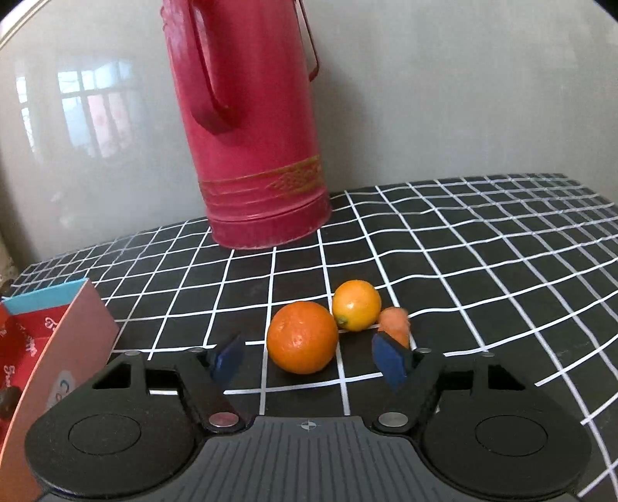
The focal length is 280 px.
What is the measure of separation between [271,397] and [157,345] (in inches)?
4.11

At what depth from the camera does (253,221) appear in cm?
27.3

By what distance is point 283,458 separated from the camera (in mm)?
45

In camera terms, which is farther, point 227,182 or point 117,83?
point 117,83

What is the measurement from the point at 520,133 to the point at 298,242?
0.43 m

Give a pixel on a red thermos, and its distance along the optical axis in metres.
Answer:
(255,128), 0.227 metres

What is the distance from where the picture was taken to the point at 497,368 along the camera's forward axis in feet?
0.24

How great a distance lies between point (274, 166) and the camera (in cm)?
25.1

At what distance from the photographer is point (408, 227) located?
0.919 feet

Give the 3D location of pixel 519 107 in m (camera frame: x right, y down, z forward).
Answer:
(0.358, -0.268, 0.334)

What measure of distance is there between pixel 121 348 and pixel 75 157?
0.37 m

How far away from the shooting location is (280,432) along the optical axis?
53mm

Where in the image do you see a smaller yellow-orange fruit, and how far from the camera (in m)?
(356,305), 0.165 m

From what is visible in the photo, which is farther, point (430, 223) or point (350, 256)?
point (430, 223)

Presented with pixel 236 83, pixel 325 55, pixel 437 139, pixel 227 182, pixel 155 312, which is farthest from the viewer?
pixel 437 139

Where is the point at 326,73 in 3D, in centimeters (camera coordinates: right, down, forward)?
(2.4, -25.6, 32.2)

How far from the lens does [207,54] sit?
0.577 ft

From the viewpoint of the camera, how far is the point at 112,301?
0.25 m

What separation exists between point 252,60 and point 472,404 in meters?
0.26

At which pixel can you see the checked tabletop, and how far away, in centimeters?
(483, 270), 20.6 centimeters

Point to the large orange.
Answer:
(302,337)
